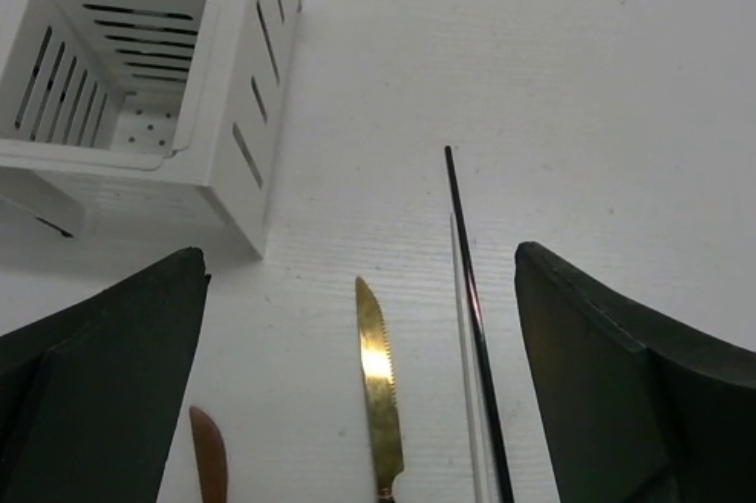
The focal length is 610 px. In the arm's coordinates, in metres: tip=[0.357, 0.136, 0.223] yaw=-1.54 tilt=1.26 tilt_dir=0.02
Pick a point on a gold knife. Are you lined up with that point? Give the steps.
Gold knife: at (378, 396)
Going straight down, the gripper lands at: (359, 350)
Gap right in the picture ≈ 0.010 m
Gap up in the picture ≈ -0.024 m
Picture right, in the arm's axes = (cos(yaw), sin(yaw)) = (cos(-1.54), sin(-1.54)) = (0.031, -1.000)
Picture up, in the arm's axes = (-sin(yaw), cos(yaw)) = (1.000, 0.031)
Move = gap right * picture right + gap up * picture up = 0.010 * (0.031, -1.000) + (-0.024) * (1.000, 0.031) = (-0.024, -0.011) m
New position = tip + move = (0.357, 0.136) + (-0.024, -0.011) = (0.333, 0.125) m
Distance to move = sqrt((-0.024)^2 + (-0.011)^2) = 0.026 m
Lined up (within 0.02 m)? 0.026 >= 0.02, so no
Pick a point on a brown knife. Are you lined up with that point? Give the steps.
Brown knife: at (207, 468)
Going straight down, the gripper lands at: (359, 350)
Gap right in the picture ≈ -0.078 m
Gap up in the picture ≈ -0.059 m
Picture right, in the arm's axes = (cos(yaw), sin(yaw)) = (cos(-1.54), sin(-1.54)) = (0.031, -1.000)
Picture up, in the arm's axes = (-sin(yaw), cos(yaw)) = (1.000, 0.031)
Move = gap right * picture right + gap up * picture up = -0.078 * (0.031, -1.000) + (-0.059) * (1.000, 0.031) = (-0.061, 0.076) m
New position = tip + move = (0.357, 0.136) + (-0.061, 0.076) = (0.296, 0.212) m
Distance to move = sqrt((-0.061)^2 + 0.076^2) = 0.097 m
Lined up (within 0.02 m)? 0.097 >= 0.02, so no
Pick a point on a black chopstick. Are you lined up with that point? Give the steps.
Black chopstick: at (473, 298)
Going straight down, the gripper lands at: (359, 350)
Gap right in the picture ≈ 0.065 m
Gap up in the picture ≈ 0.028 m
Picture right, in the arm's axes = (cos(yaw), sin(yaw)) = (cos(-1.54), sin(-1.54)) = (0.031, -1.000)
Picture up, in the arm's axes = (-sin(yaw), cos(yaw)) = (1.000, 0.031)
Move = gap right * picture right + gap up * picture up = 0.065 * (0.031, -1.000) + 0.028 * (1.000, 0.031) = (0.030, -0.064) m
New position = tip + move = (0.357, 0.136) + (0.030, -0.064) = (0.387, 0.072) m
Distance to move = sqrt(0.030^2 + (-0.064)^2) = 0.071 m
Lined up (within 0.02 m)? 0.071 >= 0.02, so no
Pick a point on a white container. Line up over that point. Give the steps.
White container: at (104, 69)
Going straight down, the gripper lands at: (359, 350)
Gap right in the picture ≈ -0.136 m
Gap up in the picture ≈ 0.137 m
Picture right, in the arm's axes = (cos(yaw), sin(yaw)) = (cos(-1.54), sin(-1.54)) = (0.031, -1.000)
Picture up, in the arm's axes = (-sin(yaw), cos(yaw)) = (1.000, 0.031)
Move = gap right * picture right + gap up * picture up = -0.136 * (0.031, -1.000) + 0.137 * (1.000, 0.031) = (0.133, 0.140) m
New position = tip + move = (0.357, 0.136) + (0.133, 0.140) = (0.490, 0.276) m
Distance to move = sqrt(0.133^2 + 0.140^2) = 0.193 m
Lined up before moving (within 0.02 m)? 0.193 >= 0.02, so no
